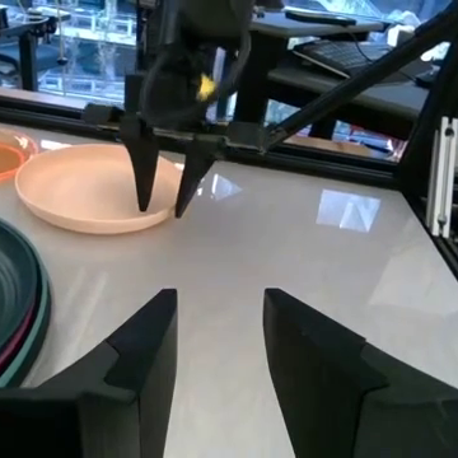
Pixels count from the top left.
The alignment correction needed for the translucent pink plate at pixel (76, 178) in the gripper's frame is 13.4 cm to the left and 5.0 cm down.
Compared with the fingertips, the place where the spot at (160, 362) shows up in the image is lower.
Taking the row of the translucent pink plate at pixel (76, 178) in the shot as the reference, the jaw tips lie below it.
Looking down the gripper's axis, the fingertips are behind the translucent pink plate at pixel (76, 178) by 38.4 cm.
